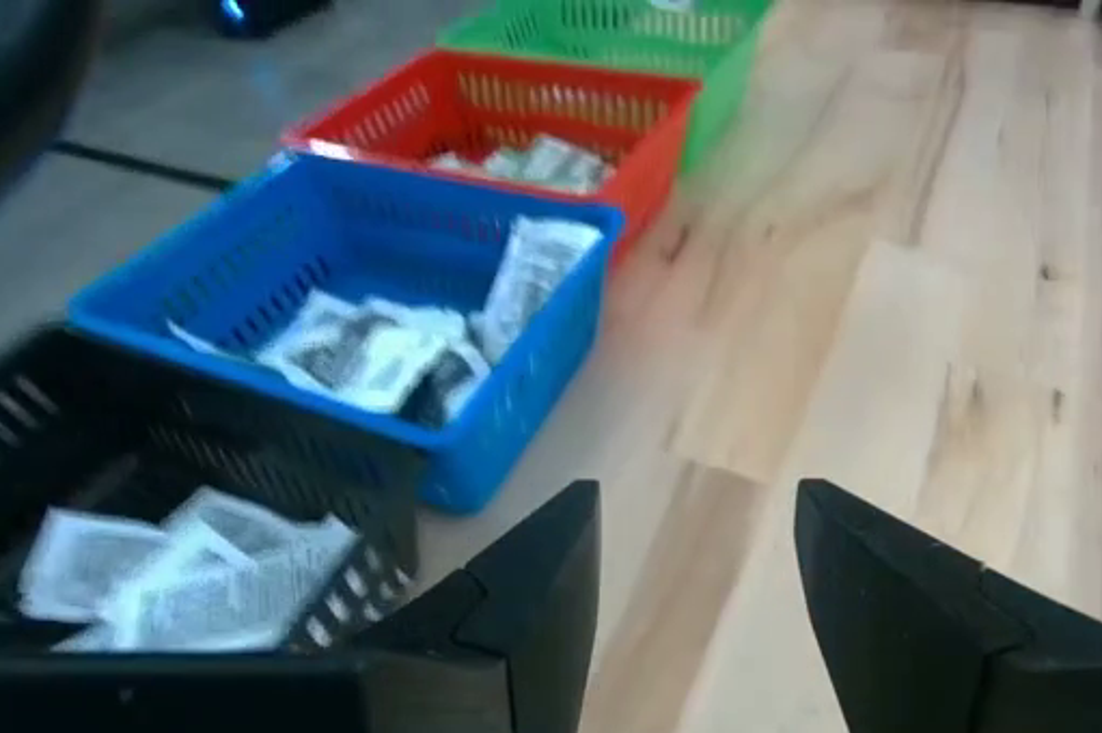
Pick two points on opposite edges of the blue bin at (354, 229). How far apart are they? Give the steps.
Actual size ~ 15.1 cm
Opposite edges: (216, 204), (569, 380)
Size in the image = sqrt((569 - 216)**2 + (380 - 204)**2) = 394 px
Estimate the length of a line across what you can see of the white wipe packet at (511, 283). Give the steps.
Actual size ~ 5.2 cm
Opposite edges: (477, 325), (564, 221)
Size in the image = sqrt((564 - 477)**2 + (325 - 221)**2) = 136 px
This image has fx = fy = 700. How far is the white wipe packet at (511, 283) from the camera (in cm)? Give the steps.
Depth = focal length * actual size / size in the image = 700 * 5.2 / 136 = 26.8 cm
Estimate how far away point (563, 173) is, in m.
0.334
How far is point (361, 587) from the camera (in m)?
0.176
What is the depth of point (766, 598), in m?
0.204
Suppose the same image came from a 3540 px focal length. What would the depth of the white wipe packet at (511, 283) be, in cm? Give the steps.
Depth = focal length * actual size / size in the image = 3540 * 5.2 / 136 = 135.4 cm
